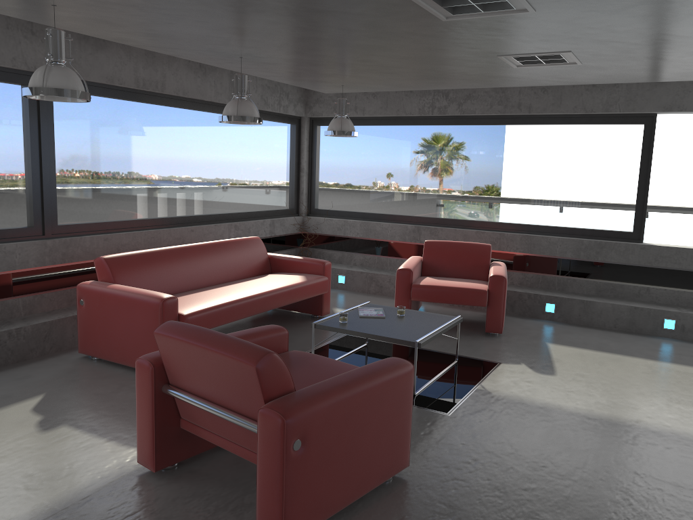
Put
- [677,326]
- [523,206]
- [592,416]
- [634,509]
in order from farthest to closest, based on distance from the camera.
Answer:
[523,206] → [677,326] → [592,416] → [634,509]

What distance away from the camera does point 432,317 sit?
5.39m

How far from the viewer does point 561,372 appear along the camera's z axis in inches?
208

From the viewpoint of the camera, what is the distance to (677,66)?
16.3ft

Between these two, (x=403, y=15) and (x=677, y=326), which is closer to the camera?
(x=403, y=15)

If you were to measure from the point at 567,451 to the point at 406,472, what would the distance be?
1.10m

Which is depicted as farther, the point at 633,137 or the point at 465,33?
the point at 633,137

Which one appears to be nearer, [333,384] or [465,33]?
[333,384]

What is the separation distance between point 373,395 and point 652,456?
199 centimetres

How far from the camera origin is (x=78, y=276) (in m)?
5.85

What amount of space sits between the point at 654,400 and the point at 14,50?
5.97m

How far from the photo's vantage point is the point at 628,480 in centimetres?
344

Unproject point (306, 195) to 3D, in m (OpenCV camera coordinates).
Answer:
(-0.61, -1.00, 9.25)

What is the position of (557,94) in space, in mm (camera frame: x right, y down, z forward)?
(2541, -1994, 7234)

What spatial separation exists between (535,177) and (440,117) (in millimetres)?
1495

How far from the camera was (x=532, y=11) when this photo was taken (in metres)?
3.42

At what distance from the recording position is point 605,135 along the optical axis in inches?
284

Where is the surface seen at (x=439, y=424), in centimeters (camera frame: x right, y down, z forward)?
(64, 113, 411)

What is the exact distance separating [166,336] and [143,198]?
3.97 meters

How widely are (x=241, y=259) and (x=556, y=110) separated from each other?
4159mm

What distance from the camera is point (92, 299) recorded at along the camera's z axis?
5.04 m

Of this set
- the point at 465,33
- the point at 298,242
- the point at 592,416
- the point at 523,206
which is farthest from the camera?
the point at 298,242

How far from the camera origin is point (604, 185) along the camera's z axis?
286 inches
